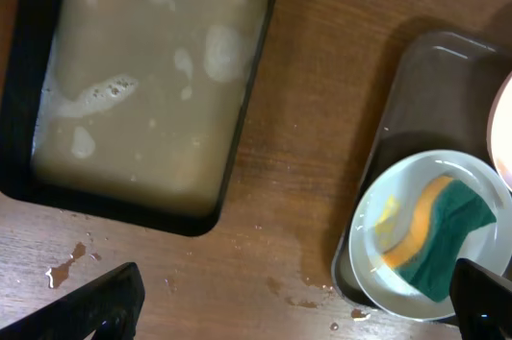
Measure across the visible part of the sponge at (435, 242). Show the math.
Physical span ~ 11.5 cm
Edges: (409, 284), (470, 188)
Span in pixels = sqrt((470 - 409)**2 + (284 - 188)**2) = 114 px
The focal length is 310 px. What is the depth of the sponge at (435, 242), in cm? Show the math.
Distance = focal length * physical span / span in pixels = 310 * 11.5 / 114 = 31.3 cm
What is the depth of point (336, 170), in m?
0.327
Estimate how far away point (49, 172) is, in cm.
28.7
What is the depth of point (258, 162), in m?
0.316
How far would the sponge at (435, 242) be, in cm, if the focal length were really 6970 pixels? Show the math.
Distance = focal length * physical span / span in pixels = 6970 * 11.5 / 114 = 703.1 cm
